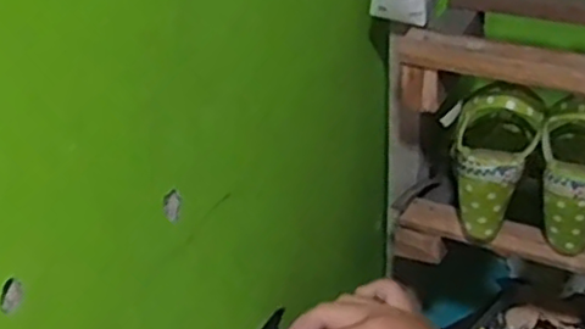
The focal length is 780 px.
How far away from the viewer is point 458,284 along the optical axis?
1.144 m

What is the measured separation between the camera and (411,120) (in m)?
0.846

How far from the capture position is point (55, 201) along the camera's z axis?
0.464m

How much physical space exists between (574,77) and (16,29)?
1.592ft

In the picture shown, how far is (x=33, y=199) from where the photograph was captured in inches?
17.56

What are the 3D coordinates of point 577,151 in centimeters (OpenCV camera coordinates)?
(32.2, -1.5, 88.6)

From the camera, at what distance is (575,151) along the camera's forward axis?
0.889m

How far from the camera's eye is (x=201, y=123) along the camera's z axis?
23.62 inches

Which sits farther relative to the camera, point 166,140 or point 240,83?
point 240,83

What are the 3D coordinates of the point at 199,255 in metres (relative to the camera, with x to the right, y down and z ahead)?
(-0.072, 0.070, 0.613)

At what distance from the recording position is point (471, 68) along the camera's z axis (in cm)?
72.0

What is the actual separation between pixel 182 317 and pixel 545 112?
39.5 cm

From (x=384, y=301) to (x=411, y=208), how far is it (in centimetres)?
34.2

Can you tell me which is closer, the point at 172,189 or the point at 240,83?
the point at 172,189

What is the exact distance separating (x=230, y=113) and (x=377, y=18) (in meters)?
0.247

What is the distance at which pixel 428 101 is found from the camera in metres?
0.776

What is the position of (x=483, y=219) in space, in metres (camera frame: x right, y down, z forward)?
(0.188, 0.054, 0.775)

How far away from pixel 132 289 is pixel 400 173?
1.456ft

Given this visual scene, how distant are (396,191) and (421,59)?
237mm

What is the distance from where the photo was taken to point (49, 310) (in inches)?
18.74
